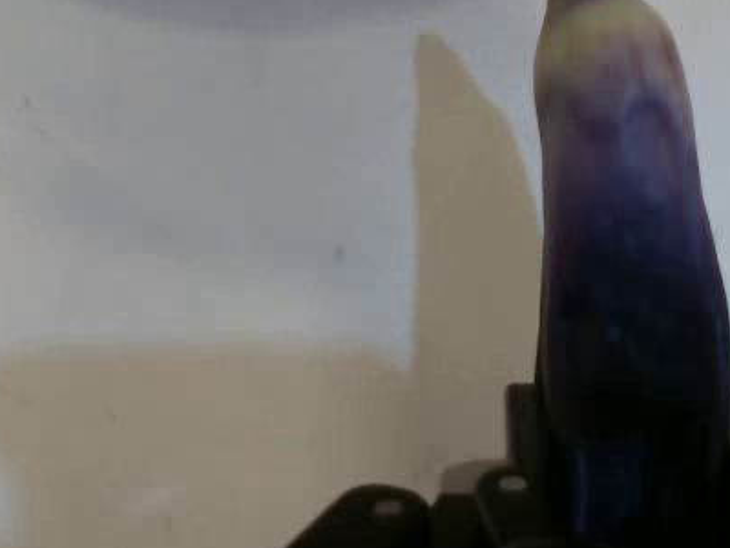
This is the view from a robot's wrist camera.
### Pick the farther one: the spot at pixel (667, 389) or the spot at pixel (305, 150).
spot at pixel (305, 150)

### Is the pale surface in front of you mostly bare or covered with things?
The pale surface is mostly bare.

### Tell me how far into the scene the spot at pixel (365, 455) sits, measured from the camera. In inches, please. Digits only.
10.1

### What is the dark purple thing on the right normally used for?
Cooking and eating

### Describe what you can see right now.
A dark purple eggplant with a paler top end is on the right over a pale surface with shadows on it, and black gripper parts show at the bottom.

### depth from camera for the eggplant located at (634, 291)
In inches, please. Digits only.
5.6

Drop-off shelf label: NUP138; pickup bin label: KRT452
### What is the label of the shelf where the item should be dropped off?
NUP138

